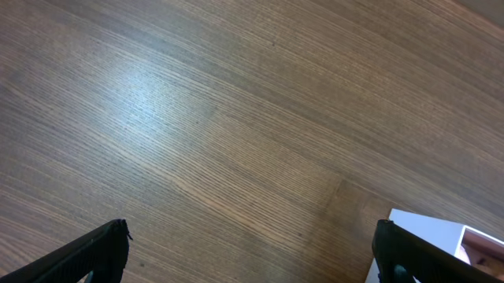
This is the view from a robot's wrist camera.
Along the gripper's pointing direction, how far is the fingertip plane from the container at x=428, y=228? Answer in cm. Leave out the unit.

10.3

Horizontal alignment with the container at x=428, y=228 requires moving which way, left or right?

right

